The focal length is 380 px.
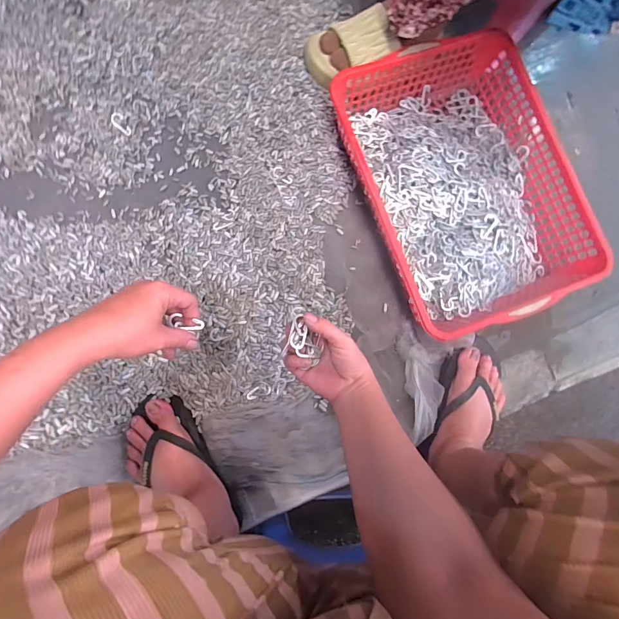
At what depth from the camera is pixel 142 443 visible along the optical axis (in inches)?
20.34

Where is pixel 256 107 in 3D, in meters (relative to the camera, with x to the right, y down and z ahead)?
(-0.086, -0.326, 0.603)

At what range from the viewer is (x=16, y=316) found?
20.34 inches

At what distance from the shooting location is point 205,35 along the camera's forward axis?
2.000 feet

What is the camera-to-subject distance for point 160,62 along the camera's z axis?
0.585 m

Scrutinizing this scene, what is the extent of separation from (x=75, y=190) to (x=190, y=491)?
0.473 meters

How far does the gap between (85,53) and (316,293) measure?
519mm

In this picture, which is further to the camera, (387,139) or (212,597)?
(387,139)

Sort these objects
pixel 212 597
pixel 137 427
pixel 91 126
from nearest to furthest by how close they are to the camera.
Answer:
pixel 212 597 < pixel 137 427 < pixel 91 126

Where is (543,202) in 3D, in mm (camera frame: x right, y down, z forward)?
(368, -169, 589)

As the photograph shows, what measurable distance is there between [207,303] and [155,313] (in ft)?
0.688

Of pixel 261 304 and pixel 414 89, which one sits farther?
pixel 414 89

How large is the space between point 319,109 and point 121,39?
326 mm

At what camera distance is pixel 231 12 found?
609mm

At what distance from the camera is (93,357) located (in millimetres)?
315

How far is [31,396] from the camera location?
0.279 meters

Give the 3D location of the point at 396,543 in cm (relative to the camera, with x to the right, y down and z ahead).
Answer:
(6.8, 18.4, 29.8)

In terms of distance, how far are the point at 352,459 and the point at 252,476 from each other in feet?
0.791

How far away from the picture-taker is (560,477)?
275mm

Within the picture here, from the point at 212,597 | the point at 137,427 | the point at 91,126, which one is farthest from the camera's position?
the point at 91,126

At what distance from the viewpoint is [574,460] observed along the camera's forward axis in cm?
28.6

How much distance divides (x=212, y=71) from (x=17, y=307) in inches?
17.98
